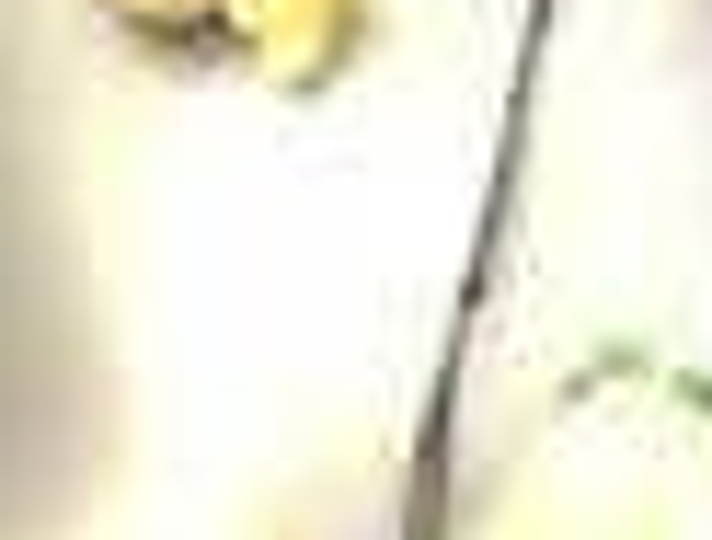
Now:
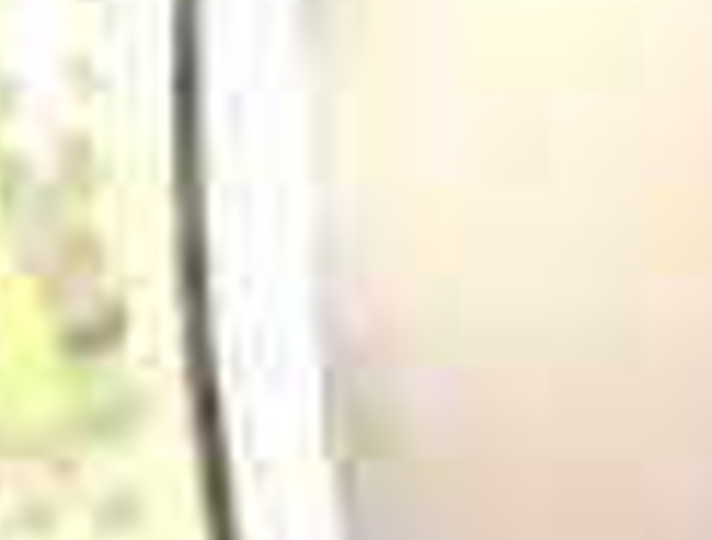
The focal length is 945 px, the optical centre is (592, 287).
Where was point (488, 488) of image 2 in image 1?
[169, 127]
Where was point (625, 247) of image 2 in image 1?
out of view
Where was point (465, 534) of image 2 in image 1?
[156, 178]
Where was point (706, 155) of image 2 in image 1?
out of view
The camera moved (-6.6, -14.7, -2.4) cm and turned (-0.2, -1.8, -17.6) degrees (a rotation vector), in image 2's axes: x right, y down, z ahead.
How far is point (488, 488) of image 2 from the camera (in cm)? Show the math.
Match in image 1: (169, 127)
Lens distortion: too large to triangulate
Depth by eye: about 29.1 cm
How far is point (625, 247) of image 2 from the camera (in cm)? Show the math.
Match in image 1: out of view, so can't triangulate
Depth by eye: about 30.8 cm
